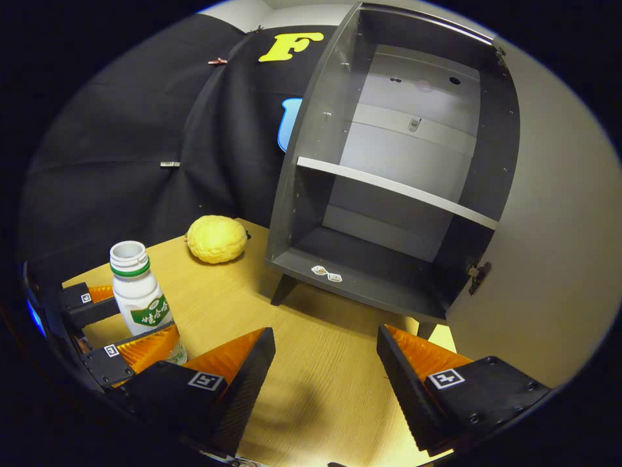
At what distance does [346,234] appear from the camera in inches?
21.97

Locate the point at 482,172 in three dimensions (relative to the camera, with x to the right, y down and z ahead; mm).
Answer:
(366, -155, 316)

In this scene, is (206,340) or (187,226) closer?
(206,340)

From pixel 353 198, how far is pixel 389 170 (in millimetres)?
128

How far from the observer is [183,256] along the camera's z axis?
1.576 ft

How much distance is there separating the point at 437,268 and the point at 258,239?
53.8 cm

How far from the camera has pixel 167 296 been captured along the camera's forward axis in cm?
33.5

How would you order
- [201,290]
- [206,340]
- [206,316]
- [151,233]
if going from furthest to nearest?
1. [151,233]
2. [201,290]
3. [206,316]
4. [206,340]

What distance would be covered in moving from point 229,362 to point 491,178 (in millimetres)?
479

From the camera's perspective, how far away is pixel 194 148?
0.746m

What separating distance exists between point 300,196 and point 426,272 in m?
0.350

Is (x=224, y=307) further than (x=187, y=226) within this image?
No

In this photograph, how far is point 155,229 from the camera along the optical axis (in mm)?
822

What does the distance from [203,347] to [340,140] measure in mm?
549

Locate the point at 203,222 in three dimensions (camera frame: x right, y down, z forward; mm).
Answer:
(-278, -34, 482)

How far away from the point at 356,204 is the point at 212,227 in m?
0.370

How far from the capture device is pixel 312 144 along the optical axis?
0.316 meters

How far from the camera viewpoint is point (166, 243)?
1.666 ft

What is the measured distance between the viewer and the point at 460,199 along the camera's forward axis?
0.423m

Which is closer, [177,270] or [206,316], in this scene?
[206,316]

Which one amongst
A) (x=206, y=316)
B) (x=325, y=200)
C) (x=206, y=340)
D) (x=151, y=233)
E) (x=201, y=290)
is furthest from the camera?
(x=151, y=233)

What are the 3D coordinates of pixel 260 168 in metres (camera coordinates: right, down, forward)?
(-0.191, -0.274, 0.730)

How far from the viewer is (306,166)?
0.296 meters
